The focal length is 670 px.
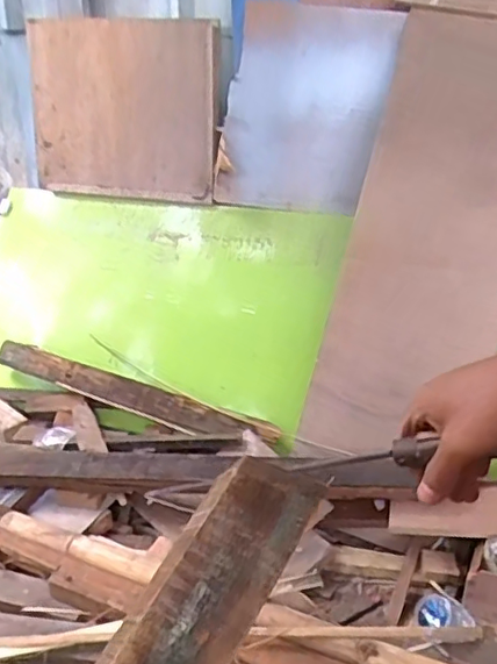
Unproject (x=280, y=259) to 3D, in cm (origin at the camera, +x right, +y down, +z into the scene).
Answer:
(7.4, -16.2, 152.8)

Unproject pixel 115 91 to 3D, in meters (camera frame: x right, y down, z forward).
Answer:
(-0.299, -0.542, 1.567)

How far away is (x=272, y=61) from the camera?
133.8 cm

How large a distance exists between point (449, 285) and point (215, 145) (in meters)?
0.591

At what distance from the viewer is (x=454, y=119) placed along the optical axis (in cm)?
127.3

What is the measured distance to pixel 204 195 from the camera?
156.8cm

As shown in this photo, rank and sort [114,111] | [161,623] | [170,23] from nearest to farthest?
[161,623]
[170,23]
[114,111]

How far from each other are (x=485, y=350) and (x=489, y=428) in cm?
94.3

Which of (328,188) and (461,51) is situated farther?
(328,188)

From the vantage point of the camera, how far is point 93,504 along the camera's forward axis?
1266mm

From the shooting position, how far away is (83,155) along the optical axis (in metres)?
1.650

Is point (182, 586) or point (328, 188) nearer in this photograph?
point (182, 586)

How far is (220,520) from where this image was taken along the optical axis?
39.8cm

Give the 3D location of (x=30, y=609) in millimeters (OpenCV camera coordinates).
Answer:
(-354, 453, 1082)

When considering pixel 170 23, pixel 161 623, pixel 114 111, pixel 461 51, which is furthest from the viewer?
pixel 114 111

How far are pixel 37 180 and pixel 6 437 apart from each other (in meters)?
0.695

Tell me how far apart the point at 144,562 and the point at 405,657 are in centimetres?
44.5

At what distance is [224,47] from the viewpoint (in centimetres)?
141.8

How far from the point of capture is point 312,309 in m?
1.560

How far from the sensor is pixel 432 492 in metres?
0.457

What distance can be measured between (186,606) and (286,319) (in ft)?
4.037

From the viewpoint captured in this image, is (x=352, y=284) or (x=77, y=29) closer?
(x=352, y=284)

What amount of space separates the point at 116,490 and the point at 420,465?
0.893 m
